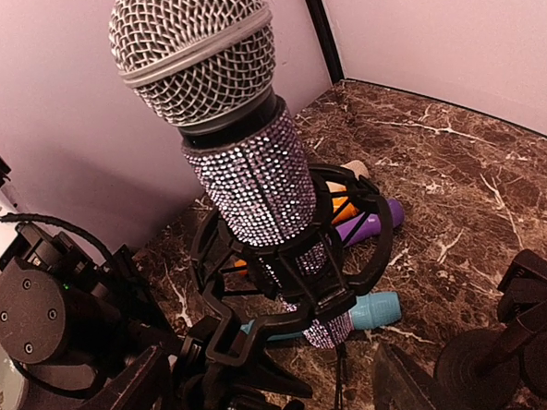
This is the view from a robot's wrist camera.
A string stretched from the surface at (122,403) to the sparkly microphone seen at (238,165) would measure 7.6 cm.
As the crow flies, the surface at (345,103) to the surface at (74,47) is 60.4 cm.
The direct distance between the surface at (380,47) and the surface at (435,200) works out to 42.8 cm.
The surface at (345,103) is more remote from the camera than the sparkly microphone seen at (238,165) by 63.0 cm.
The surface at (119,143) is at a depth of 57.3 cm.
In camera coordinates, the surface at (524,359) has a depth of 25.6 cm.
